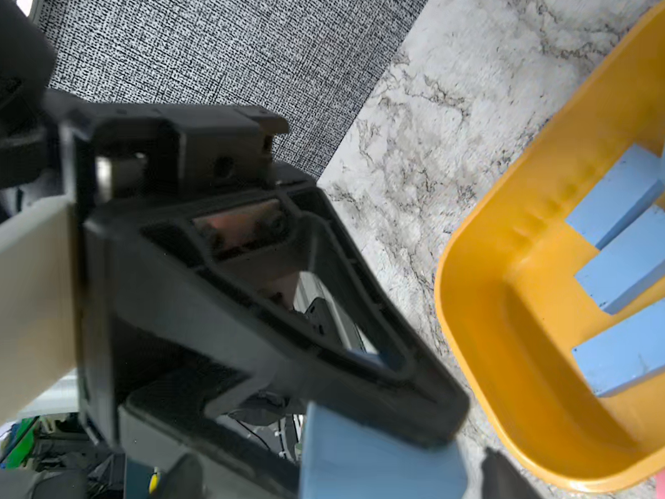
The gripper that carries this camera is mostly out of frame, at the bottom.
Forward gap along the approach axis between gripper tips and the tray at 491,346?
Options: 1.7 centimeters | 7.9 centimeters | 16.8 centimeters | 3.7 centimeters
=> 16.8 centimeters
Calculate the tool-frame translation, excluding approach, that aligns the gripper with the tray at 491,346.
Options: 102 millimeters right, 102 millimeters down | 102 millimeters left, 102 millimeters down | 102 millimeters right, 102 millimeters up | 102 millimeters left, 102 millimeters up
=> 102 millimeters right, 102 millimeters down
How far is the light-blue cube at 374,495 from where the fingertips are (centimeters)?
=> 1.1 centimeters
